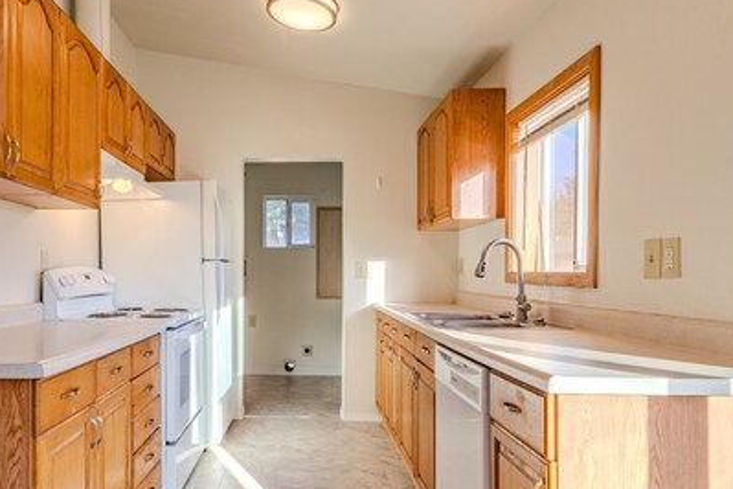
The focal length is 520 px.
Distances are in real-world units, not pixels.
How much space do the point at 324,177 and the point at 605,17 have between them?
3.69 m

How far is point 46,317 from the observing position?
2.24 meters

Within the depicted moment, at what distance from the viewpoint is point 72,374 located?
1.36 m

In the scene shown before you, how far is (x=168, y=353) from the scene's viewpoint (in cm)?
241

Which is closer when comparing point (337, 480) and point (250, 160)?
point (337, 480)

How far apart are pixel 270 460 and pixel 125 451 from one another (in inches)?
51.3

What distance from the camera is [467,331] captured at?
209 centimetres

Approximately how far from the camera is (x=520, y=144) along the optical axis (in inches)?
124

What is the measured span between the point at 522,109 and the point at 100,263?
2.62m

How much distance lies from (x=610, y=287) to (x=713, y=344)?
0.58 metres

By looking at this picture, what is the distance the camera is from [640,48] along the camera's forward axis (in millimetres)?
2030

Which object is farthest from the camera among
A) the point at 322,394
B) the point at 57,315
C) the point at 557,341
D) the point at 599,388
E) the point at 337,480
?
the point at 322,394

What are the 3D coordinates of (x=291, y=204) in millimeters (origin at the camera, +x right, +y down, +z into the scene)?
(-849, -423, 5668)

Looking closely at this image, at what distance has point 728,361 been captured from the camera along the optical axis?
4.67 ft

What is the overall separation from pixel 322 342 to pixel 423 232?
2.13 metres

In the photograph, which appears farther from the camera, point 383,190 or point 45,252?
point 383,190

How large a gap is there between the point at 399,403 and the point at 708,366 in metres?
1.85

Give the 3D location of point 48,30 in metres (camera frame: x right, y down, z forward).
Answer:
(-1.19, -0.80, 1.85)

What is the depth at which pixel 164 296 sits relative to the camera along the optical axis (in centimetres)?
308

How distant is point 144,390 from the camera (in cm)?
209

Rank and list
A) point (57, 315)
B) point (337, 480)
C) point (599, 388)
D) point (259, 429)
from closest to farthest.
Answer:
point (599, 388) → point (57, 315) → point (337, 480) → point (259, 429)

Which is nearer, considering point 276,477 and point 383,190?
point 276,477

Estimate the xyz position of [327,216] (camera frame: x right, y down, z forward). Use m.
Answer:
(-0.45, -0.30, 5.70)
